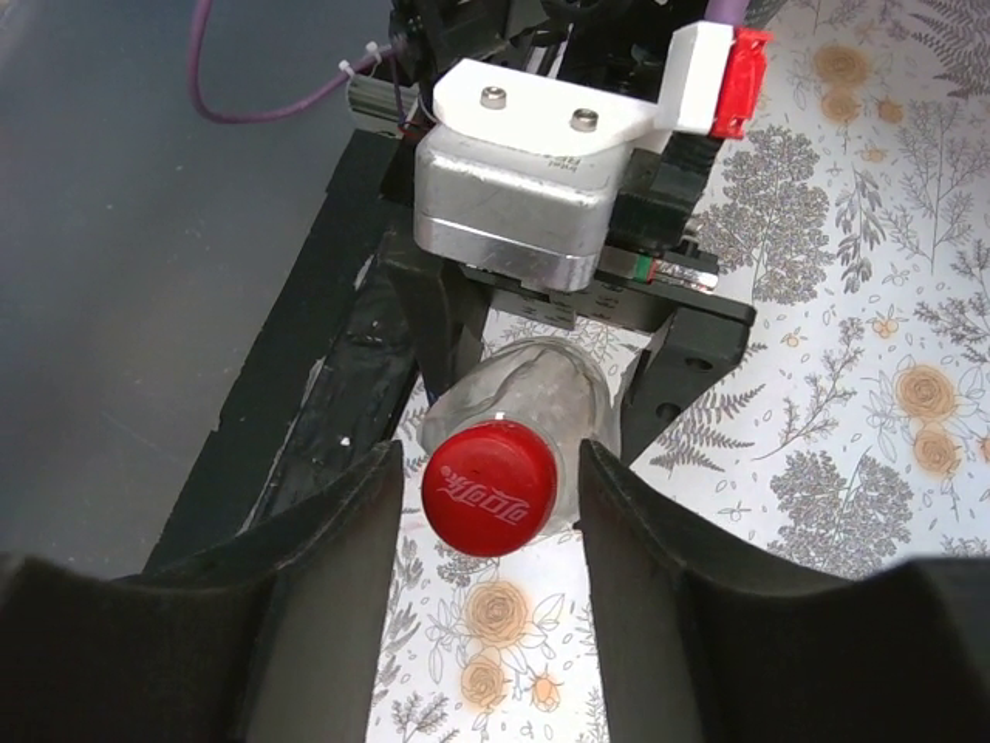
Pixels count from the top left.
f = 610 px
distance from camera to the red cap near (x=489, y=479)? approx. 13 centimetres
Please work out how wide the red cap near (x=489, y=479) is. approx. 3 centimetres
